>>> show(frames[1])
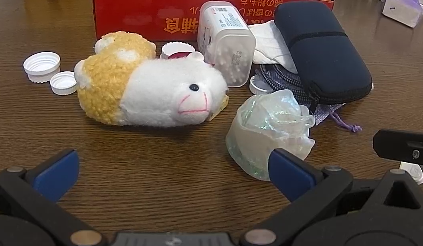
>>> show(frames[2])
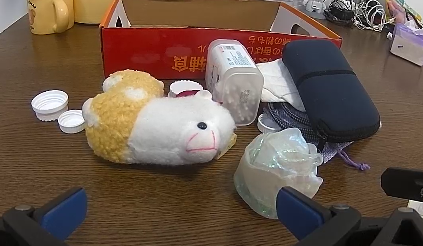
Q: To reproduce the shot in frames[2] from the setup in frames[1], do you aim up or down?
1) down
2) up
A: 2
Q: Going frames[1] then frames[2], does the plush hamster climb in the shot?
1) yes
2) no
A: 2
